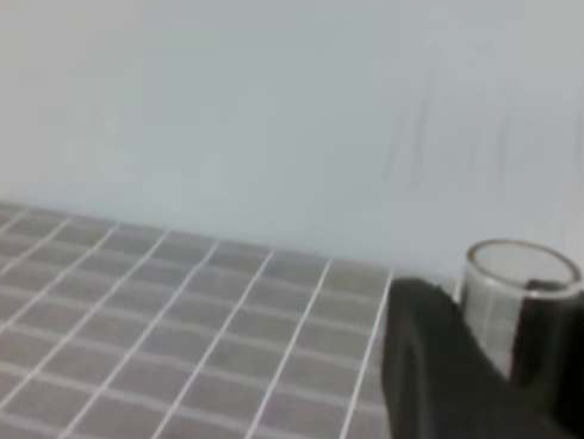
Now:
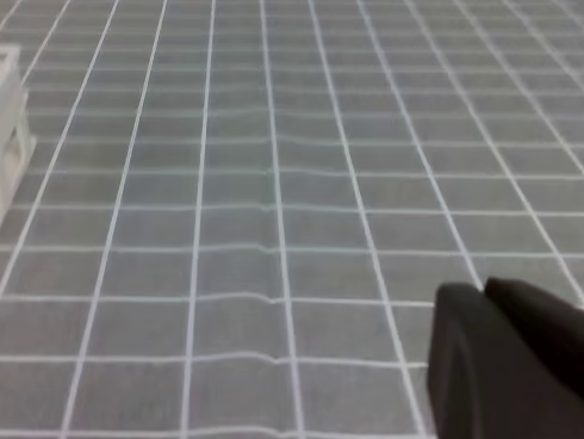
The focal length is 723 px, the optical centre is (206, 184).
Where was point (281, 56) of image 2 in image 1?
out of view
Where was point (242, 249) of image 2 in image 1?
out of view
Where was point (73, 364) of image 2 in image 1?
out of view
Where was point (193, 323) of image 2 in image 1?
out of view
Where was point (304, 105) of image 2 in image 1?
out of view
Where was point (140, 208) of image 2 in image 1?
out of view
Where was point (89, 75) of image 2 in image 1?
out of view
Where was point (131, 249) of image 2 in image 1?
out of view
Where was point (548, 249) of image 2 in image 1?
out of view
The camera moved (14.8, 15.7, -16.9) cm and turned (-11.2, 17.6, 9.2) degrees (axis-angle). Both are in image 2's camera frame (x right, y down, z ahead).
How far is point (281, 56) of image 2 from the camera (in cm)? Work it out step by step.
Same point in image 1: out of view, so can't triangulate
Estimated depth ≈ 59.8 cm
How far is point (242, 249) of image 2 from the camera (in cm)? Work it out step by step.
Same point in image 1: out of view, so can't triangulate
Estimated depth ≈ 38.4 cm
